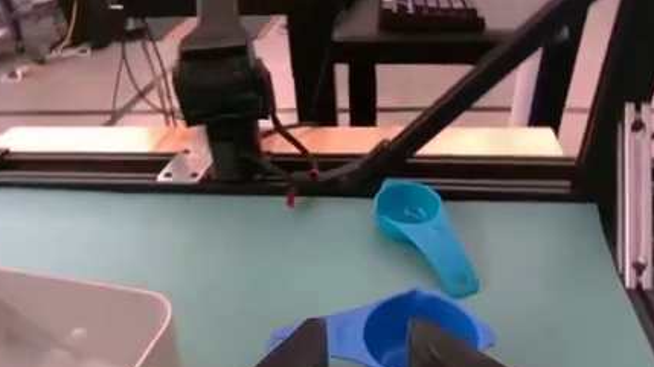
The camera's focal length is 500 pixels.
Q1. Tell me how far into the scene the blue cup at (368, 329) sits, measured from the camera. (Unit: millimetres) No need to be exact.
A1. 316

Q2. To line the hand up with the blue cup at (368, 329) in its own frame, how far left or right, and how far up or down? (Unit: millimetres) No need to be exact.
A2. right by 18, down by 98

